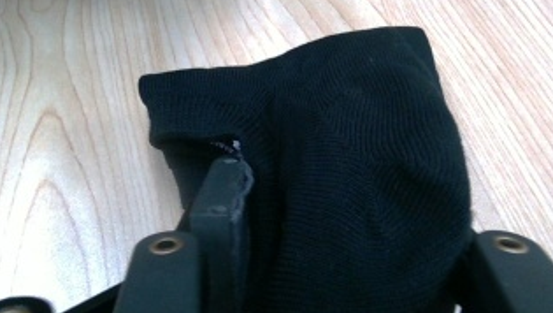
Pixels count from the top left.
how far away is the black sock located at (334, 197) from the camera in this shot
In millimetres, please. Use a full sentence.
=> From where the picture was taken, the black sock located at (334, 197) is about 73 millimetres away.
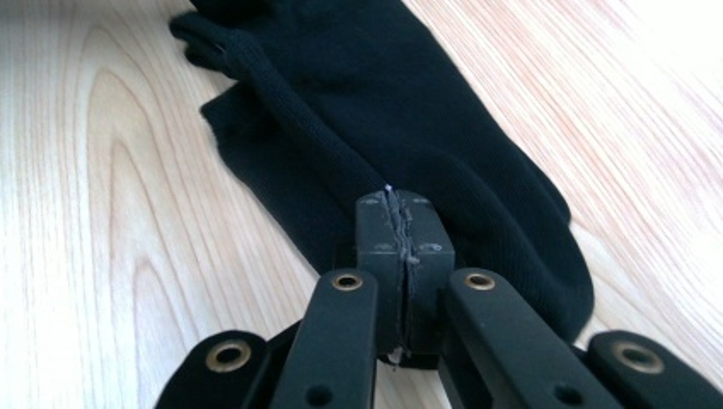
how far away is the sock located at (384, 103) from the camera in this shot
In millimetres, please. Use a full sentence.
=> From where the picture was taken, the sock located at (384, 103) is about 124 millimetres away.
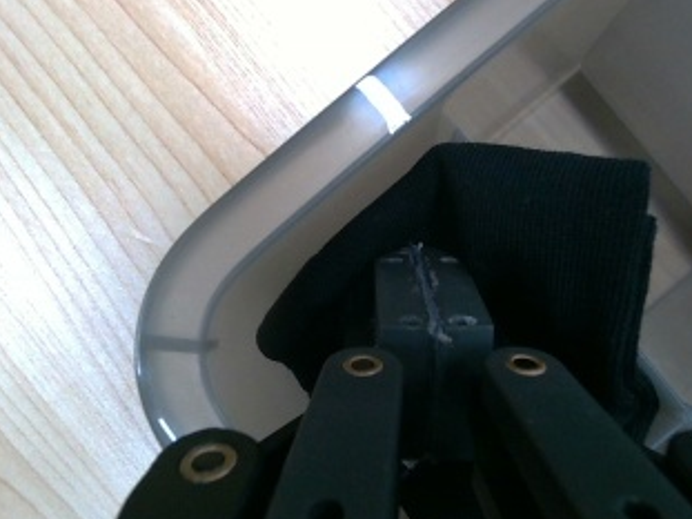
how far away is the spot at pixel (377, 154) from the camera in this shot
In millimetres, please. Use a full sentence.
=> From where the picture was taken, the spot at pixel (377, 154) is about 68 millimetres away.
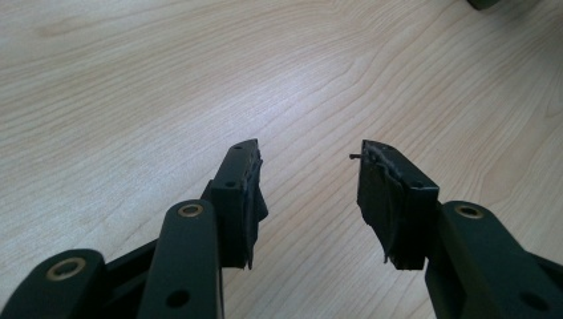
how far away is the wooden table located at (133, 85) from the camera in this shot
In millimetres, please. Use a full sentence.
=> From where the picture was taken, the wooden table located at (133, 85) is about 146 millimetres away.
